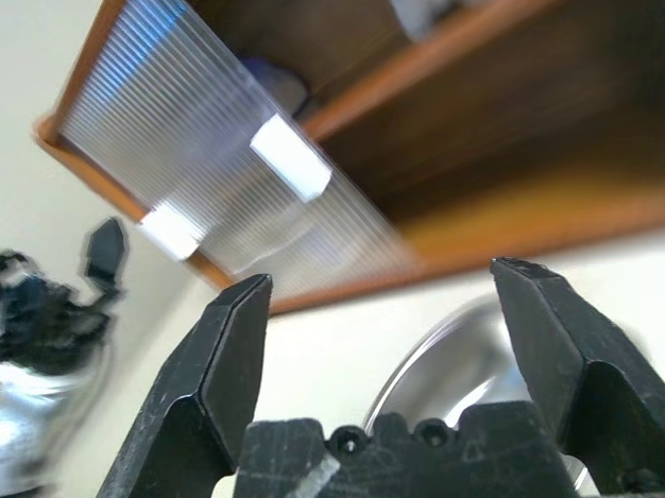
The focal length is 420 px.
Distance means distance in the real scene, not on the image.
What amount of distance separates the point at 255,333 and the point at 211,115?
0.278 m

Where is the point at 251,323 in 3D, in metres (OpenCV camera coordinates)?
(-0.018, 0.016, 0.091)

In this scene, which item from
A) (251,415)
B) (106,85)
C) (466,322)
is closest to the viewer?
(251,415)

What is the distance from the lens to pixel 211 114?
328 millimetres

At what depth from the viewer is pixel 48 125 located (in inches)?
16.16

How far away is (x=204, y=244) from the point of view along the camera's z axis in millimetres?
478

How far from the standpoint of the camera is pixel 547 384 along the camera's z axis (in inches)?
3.05

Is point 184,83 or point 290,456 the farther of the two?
point 184,83

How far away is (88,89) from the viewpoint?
0.363 m

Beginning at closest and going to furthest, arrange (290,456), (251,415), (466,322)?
(290,456) < (251,415) < (466,322)

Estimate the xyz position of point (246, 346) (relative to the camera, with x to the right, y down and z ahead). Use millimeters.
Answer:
(-18, 20, 86)

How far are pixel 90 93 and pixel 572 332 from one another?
1.376 ft

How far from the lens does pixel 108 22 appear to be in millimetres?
304

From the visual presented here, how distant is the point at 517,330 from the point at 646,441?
36 millimetres

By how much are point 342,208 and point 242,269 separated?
0.186 meters

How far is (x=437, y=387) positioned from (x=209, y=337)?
205 mm

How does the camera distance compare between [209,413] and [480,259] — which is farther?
[480,259]

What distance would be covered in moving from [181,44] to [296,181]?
12.8 centimetres

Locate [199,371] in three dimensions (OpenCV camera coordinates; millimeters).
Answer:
(-22, 20, 69)

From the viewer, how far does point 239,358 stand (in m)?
0.081

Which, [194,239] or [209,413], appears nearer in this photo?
[209,413]

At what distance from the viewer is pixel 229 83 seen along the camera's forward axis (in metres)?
0.301

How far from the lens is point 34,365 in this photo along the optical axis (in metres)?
0.319
